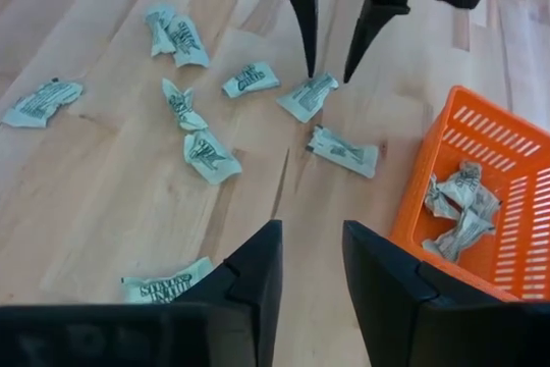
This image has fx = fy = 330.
A gripper closing on the packet at pixel (303, 102) needs an opening of about 3 centimeters.
Seen from the camera, the packet at pixel (303, 102) lies at a depth of 30 centimeters.
